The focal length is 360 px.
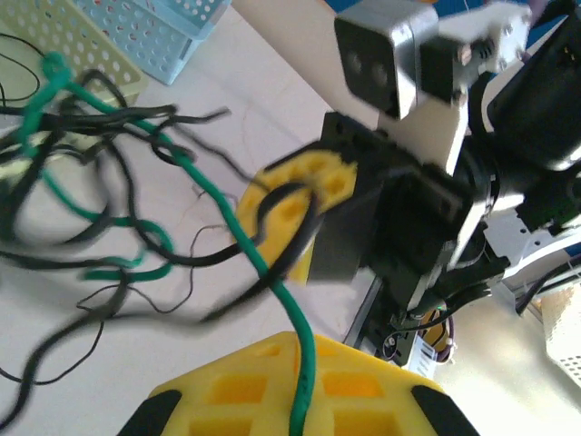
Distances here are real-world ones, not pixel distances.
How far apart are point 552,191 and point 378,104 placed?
0.493 ft

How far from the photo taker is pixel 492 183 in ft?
0.67

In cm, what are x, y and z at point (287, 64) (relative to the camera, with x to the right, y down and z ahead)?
(-0.7, -31.0, 71.9)

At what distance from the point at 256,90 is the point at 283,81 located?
0.10 m

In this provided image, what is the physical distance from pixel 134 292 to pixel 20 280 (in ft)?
0.27

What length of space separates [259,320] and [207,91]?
13.41 inches

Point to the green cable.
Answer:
[296, 313]

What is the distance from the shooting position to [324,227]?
152 mm

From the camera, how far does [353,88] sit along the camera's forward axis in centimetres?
16.8

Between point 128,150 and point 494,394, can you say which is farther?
point 494,394

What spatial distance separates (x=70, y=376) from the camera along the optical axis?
0.25m

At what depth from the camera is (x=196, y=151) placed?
0.44 meters

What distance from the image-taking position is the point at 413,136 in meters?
0.17

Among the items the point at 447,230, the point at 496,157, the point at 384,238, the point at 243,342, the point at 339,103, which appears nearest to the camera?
the point at 447,230

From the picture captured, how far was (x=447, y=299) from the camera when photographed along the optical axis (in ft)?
1.36

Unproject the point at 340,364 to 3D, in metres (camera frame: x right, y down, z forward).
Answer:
(0.010, 0.030, 0.073)

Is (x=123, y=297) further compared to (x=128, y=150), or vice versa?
(x=128, y=150)

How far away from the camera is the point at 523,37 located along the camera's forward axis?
136 mm
